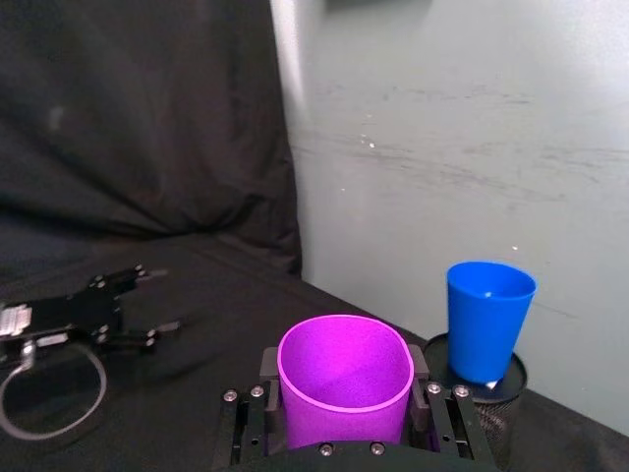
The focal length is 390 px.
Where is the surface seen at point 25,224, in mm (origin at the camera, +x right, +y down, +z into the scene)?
(-507, -21, 673)

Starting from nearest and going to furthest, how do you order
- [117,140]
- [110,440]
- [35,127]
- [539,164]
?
[110,440] → [539,164] → [35,127] → [117,140]

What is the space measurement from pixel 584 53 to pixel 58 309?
69.3 cm

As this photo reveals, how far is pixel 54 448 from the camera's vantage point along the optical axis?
0.368m

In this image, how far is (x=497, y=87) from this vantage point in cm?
59.8

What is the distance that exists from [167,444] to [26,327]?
0.557ft

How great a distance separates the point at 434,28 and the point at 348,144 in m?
0.291

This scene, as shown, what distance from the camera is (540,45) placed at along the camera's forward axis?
541 mm

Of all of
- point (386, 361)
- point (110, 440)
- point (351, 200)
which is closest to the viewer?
point (386, 361)

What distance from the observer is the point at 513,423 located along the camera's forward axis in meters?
0.306

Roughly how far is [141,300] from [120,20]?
0.469m

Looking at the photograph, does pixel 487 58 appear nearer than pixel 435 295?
Yes

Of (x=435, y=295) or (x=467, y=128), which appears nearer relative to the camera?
(x=467, y=128)

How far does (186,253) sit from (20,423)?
418 mm

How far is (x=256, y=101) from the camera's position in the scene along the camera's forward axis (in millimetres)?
804

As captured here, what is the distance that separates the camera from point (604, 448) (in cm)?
34.8

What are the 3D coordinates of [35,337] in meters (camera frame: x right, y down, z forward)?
(-0.252, 0.092, 0.348)

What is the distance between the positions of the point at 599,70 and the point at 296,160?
66.4cm

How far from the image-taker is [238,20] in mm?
750

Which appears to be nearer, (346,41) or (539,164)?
(539,164)

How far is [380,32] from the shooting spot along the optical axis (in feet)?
2.367

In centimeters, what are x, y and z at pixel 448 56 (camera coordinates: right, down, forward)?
(22.5, -30.0, 64.0)

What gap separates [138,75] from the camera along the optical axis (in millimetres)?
684
